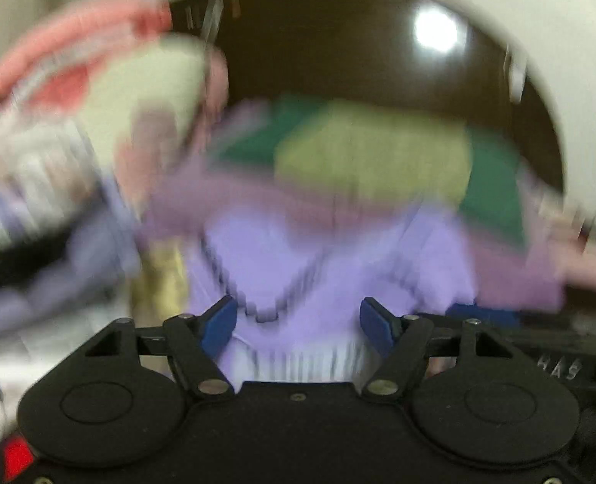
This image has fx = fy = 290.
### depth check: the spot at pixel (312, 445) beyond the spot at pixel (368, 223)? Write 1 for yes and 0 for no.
0

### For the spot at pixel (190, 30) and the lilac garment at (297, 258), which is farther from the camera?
The spot at pixel (190, 30).

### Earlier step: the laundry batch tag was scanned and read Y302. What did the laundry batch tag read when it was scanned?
Y302

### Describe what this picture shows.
A blurry view past a black gripper with blue fingertips shows a lilac garment and other colourful fabric items piled near a dark, shiny rounded surface.

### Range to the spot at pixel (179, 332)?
Roughly 3.5 in from the viewpoint.

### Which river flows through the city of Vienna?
The Danube

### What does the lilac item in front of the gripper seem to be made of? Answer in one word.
Fabric

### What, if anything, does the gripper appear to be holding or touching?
Possibly the lilac fabric

